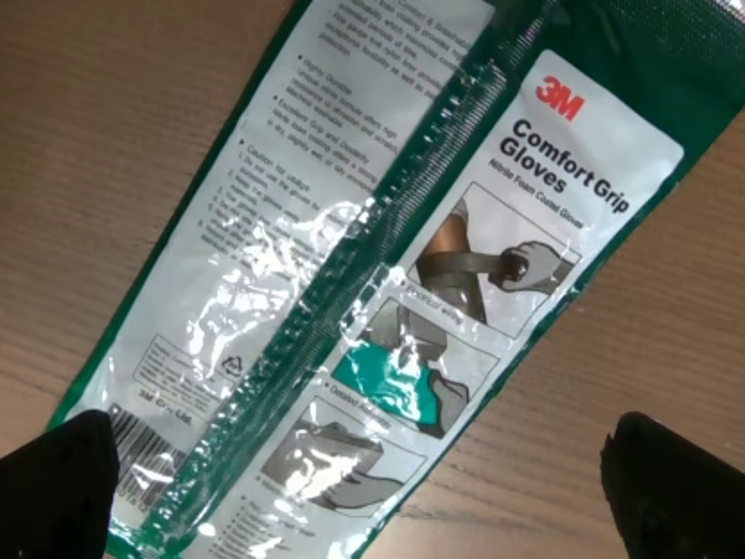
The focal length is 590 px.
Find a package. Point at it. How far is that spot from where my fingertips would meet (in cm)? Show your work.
Where the fingertips would meet: at (350, 445), depth ≈ 9.5 cm
Package: at (517, 60), depth ≈ 17.9 cm
Forward = object depth - fingertip depth = 17.9 - 9.5 = 8.4 cm
Right of the fingertips ≈ 5.1 cm
Down from the fingertips ≈ -8.9 cm
Total distance = √(forward² + right² + down²) = √(8.4² + 5.1² + (-8.9)²) = 13.3 cm
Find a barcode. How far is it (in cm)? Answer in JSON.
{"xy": [149, 459], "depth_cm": 22.4}
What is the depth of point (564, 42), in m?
0.18
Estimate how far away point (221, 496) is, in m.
0.22
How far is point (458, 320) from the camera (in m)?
0.20
